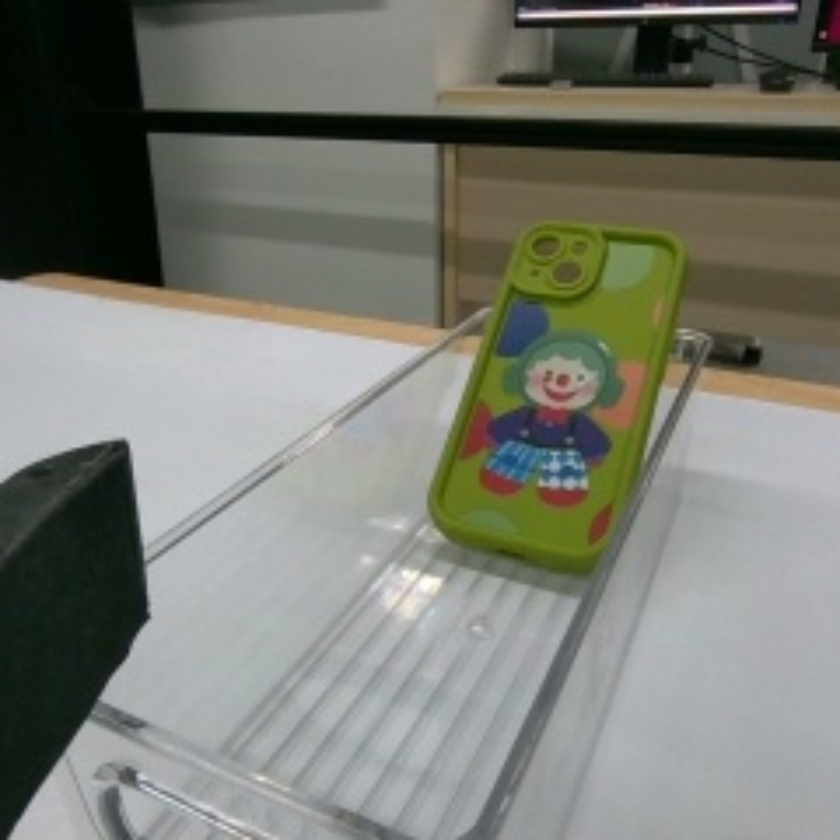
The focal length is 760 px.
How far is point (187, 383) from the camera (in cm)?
45.6
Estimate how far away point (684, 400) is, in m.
0.250
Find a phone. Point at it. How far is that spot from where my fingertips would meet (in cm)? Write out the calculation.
Where the fingertips would meet: at (488, 464), depth ~ 11.2 cm
Phone: at (547, 442), depth ~ 29.5 cm
Forward = object depth - fingertip depth = 29.5 - 11.2 = 18.3 cm
Right of the fingertips ~ 3.7 cm
Down from the fingertips ~ 0.2 cm
Distance = sqrt(forward**2 + right**2 + down**2) = sqrt(18.3**2 + 3.7**2 + 0.2**2) = 18.7 cm
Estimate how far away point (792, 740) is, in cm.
21.2
